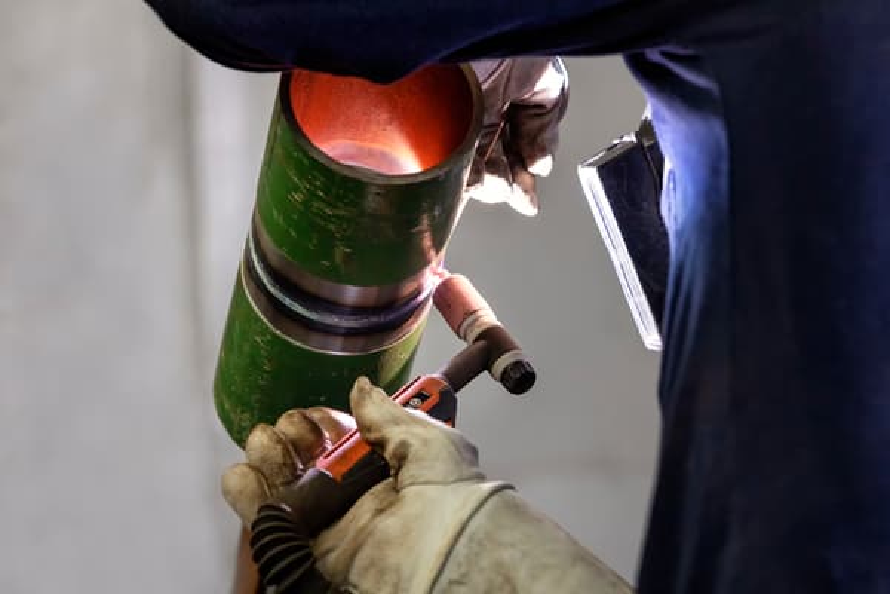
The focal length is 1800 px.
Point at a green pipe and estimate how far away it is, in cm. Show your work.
Location: (344, 239)
Edges: (241, 444), (422, 70)
Size in the image = √((422 − 241)² + (444 − 70)²) = 415 px
Physical size ≈ 24.5 cm
Distance = focal length × physical size ÷ size in the image = 1800 × 24.5 ÷ 415 = 106.3 cm
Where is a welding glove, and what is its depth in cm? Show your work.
Location: (518, 129)
Edges: (503, 201), (530, 58)
Size in the image = √((530 − 503)² + (201 − 58)²) = 146 px
Physical size ≈ 9.2 cm
Distance = focal length × physical size ÷ size in the image = 1800 × 9.2 ÷ 146 = 113.4 cm
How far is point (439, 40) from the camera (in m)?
0.815
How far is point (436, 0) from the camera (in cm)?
80.5
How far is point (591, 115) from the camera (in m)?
1.410
